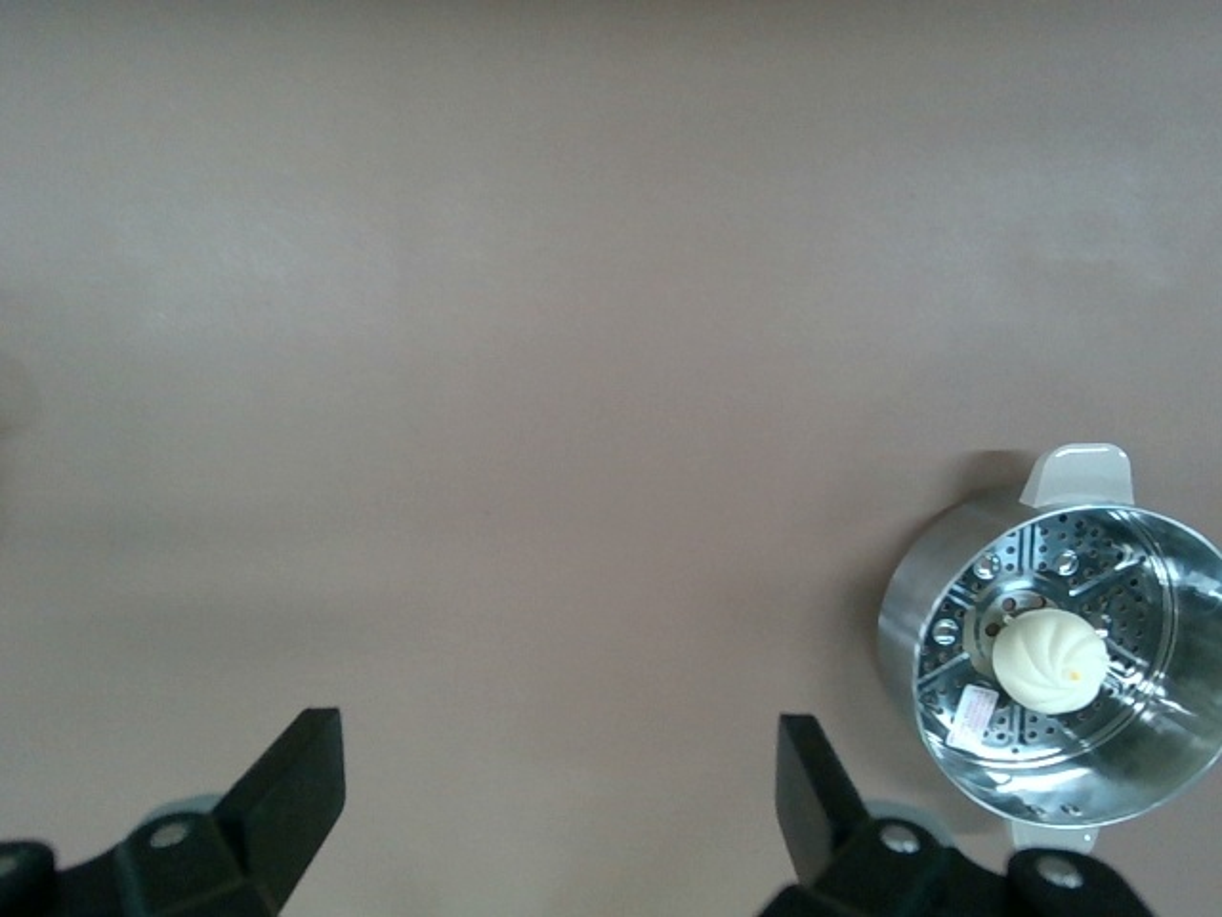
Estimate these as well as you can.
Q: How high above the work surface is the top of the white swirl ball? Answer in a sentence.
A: Measured up from the work surface, the highest point of the white swirl ball is at 5.2 cm.
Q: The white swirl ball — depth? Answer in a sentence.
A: From the viewpoint of this photo, the white swirl ball is 54.2 cm away.
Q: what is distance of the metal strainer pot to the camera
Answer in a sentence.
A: The range from the camera to the metal strainer pot is 56.9 cm.
